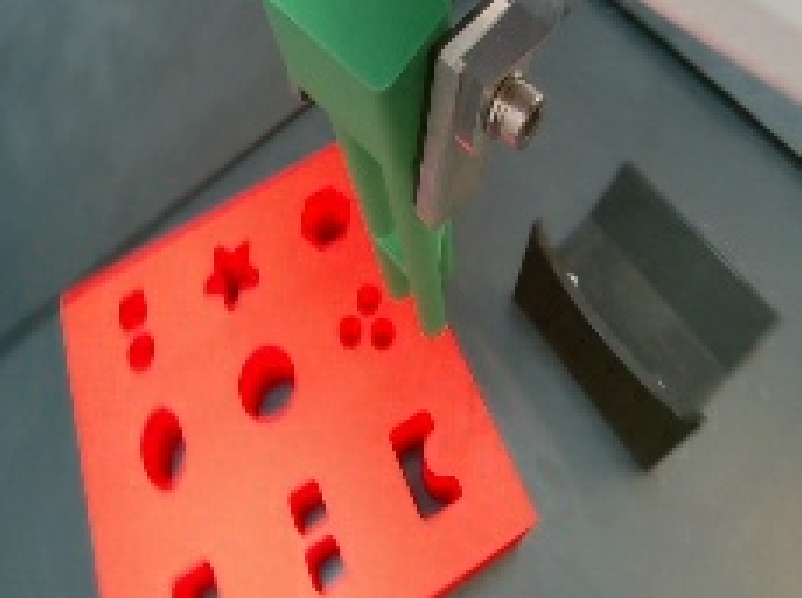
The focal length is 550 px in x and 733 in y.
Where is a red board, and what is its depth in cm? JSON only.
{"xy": [236, 417], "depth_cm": 33.2}
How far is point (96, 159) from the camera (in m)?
0.427
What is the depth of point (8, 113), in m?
0.401
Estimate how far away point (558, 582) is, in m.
0.325
